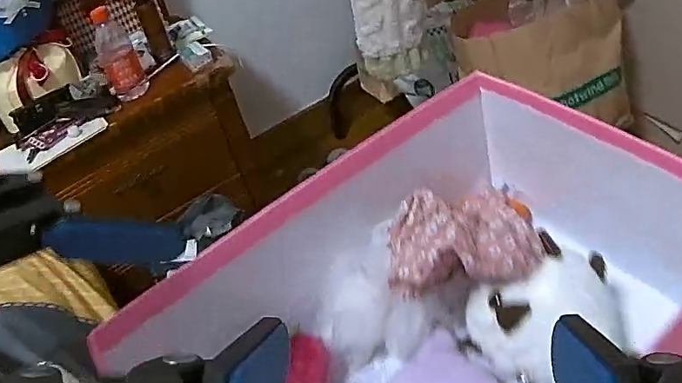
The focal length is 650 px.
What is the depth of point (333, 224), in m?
0.382
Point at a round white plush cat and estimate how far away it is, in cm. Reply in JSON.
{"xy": [511, 318], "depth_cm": 32.4}
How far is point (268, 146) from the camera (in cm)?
165.7
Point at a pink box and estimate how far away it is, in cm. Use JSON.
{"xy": [676, 232], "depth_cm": 34.0}
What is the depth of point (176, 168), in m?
1.111
